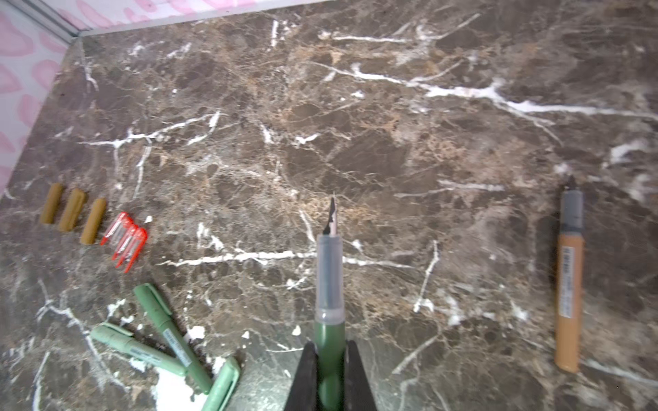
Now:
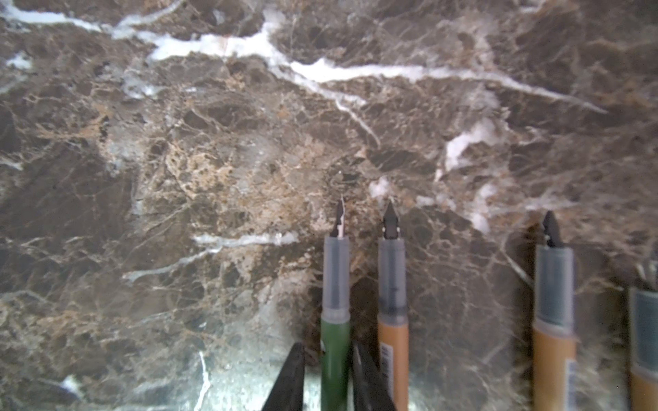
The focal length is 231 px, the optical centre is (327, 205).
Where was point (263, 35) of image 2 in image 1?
[491, 88]
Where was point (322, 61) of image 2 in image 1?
[527, 102]
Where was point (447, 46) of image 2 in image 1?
[613, 98]
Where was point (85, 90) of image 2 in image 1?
[388, 108]
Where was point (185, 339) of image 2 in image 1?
[426, 232]
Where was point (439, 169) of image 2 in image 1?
[605, 162]
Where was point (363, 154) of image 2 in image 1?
[551, 149]
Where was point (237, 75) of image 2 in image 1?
[474, 106]
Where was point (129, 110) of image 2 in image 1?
[410, 118]
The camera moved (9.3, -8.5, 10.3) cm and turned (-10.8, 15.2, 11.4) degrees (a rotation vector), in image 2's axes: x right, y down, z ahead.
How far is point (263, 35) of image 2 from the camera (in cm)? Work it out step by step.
Same point in image 1: (491, 88)
Lens distortion: small, but non-square pixels can throw off triangulation
Depth ≈ 10.4 cm
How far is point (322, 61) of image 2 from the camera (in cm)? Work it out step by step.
Same point in image 1: (527, 102)
Lens distortion: small, but non-square pixels can throw off triangulation
Depth ≈ 10.2 cm
